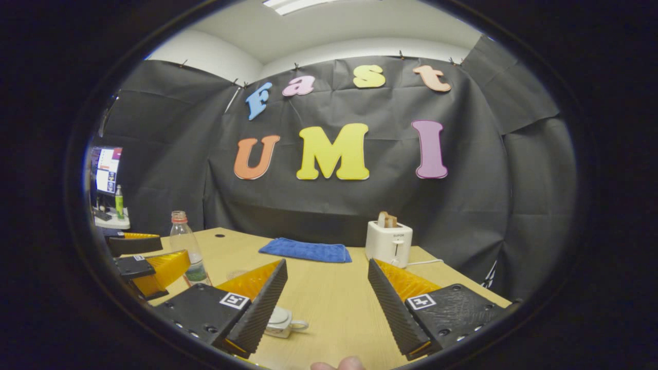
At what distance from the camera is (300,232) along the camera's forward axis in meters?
0.777

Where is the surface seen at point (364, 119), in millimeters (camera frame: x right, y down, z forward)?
(166, -396, 747)

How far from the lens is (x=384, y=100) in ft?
2.380

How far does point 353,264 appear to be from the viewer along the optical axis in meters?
0.535

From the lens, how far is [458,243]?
55.3 cm

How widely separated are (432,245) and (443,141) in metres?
0.542

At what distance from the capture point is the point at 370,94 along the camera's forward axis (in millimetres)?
756

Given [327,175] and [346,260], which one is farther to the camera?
[327,175]

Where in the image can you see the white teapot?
(282, 322)

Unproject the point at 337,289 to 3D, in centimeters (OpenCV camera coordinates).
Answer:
(1.7, 30.3, 36.2)

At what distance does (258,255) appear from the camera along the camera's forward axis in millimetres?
548

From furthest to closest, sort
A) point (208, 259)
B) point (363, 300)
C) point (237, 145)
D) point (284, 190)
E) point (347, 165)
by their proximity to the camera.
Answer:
1. point (237, 145)
2. point (284, 190)
3. point (347, 165)
4. point (208, 259)
5. point (363, 300)

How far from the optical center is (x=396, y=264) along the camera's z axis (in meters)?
0.438

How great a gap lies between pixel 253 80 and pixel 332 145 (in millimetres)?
1443

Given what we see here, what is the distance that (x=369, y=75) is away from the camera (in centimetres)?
76.9

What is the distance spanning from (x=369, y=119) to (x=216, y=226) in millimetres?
1229

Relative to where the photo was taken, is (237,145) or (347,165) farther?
(237,145)

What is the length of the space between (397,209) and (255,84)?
162.9 cm
